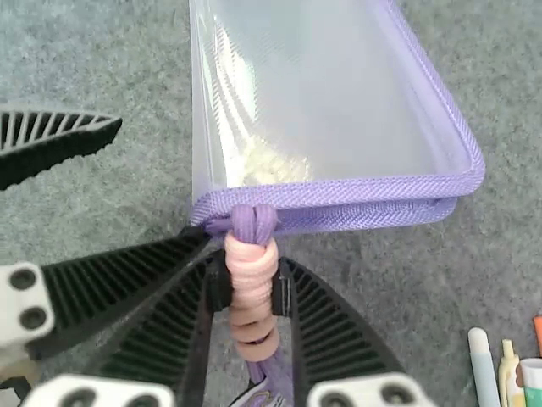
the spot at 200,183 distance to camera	24.3 cm
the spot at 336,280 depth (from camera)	24.6 cm
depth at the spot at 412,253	25.3 cm
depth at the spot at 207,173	24.4 cm
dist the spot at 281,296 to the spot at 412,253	16.1 cm
